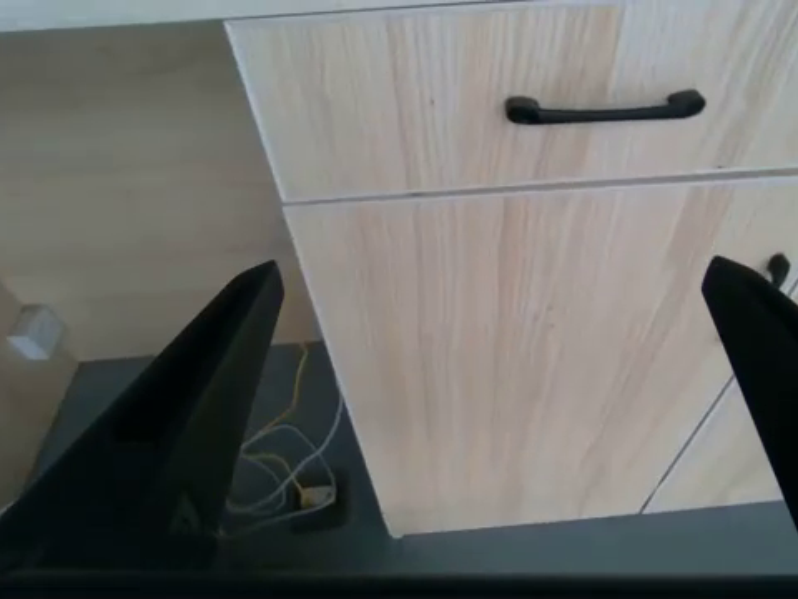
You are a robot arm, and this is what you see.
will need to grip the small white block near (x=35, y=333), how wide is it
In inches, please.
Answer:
4.4 in.
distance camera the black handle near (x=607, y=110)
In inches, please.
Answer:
14.3 in.
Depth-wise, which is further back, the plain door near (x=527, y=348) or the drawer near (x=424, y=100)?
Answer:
The plain door.
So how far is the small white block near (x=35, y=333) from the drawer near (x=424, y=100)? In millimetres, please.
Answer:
1255 mm.
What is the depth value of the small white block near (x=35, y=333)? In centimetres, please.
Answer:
118.3 cm.
